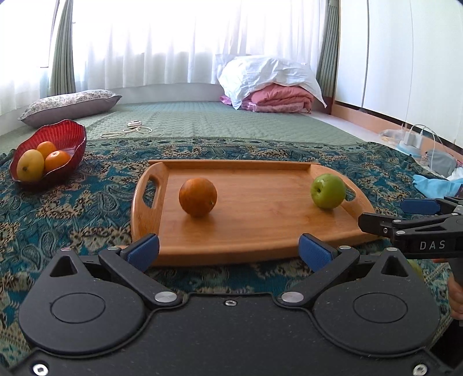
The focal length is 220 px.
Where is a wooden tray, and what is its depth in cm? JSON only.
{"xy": [260, 231], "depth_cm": 27.5}
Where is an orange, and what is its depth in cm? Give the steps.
Location: (197, 197)
Endpoints: (186, 212), (209, 180)
Size in the image = √((209 − 186)² + (212 − 180)²) = 39 px
Physical size ≈ 5.1 cm
Distance = focal length × physical size ÷ size in the image = 220 × 5.1 ÷ 39 = 28.8 cm
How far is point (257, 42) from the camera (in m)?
1.47
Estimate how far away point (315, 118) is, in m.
1.37
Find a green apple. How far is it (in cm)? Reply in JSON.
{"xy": [328, 191], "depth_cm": 30.7}
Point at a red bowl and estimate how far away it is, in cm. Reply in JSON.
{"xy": [72, 135], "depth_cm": 42.5}
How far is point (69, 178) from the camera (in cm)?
36.0
